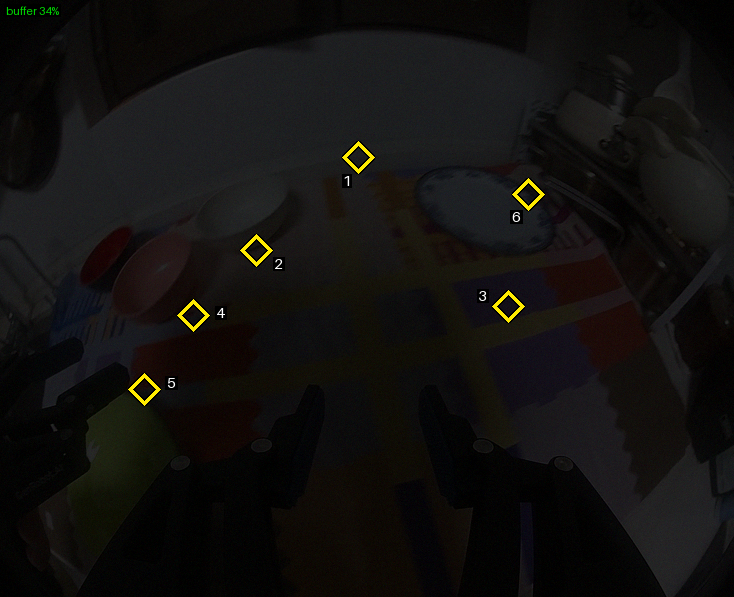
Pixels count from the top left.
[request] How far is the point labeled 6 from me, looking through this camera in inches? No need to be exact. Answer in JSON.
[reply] {"value_in": 15}
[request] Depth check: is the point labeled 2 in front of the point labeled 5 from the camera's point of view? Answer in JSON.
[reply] {"value": false}
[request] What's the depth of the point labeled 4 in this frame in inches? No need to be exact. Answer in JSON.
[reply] {"value_in": 11}
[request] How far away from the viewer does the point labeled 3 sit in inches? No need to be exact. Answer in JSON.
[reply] {"value_in": 11}
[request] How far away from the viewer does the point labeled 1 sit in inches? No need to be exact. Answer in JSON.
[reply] {"value_in": 15}
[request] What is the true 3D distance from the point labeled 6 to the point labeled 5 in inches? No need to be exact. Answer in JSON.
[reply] {"value_in": 23}
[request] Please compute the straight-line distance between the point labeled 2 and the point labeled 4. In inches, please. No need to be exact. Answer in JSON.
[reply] {"value_in": 4}
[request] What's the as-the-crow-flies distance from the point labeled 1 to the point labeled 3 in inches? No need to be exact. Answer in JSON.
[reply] {"value_in": 12}
